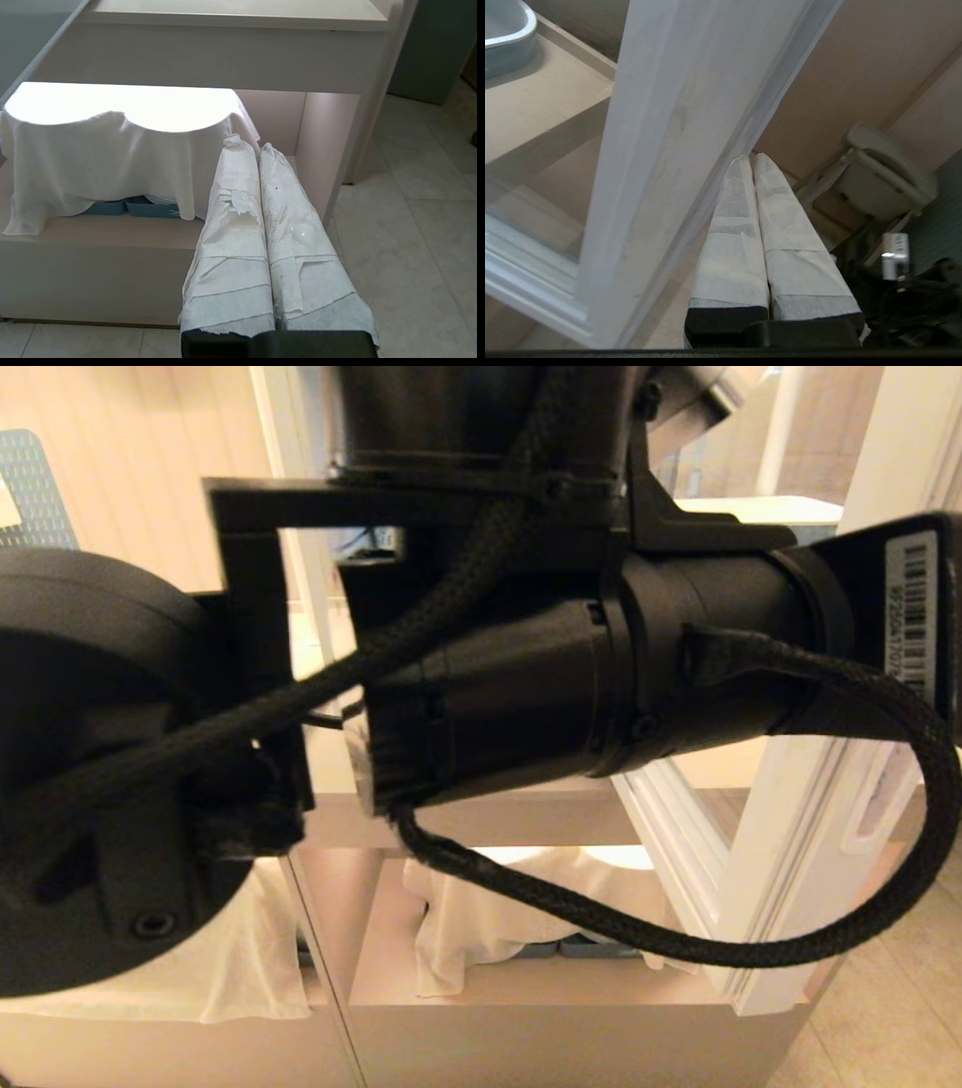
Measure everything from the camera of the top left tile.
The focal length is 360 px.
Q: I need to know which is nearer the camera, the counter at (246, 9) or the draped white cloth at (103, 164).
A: Going with the counter.
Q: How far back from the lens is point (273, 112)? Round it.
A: Point (273, 112) sits about 99 centimetres away.
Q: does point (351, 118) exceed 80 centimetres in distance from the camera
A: No
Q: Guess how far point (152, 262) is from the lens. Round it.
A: Approximately 85 centimetres.
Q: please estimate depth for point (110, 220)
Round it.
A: 85 centimetres, roughly.
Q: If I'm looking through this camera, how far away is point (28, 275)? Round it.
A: Roughly 89 centimetres.
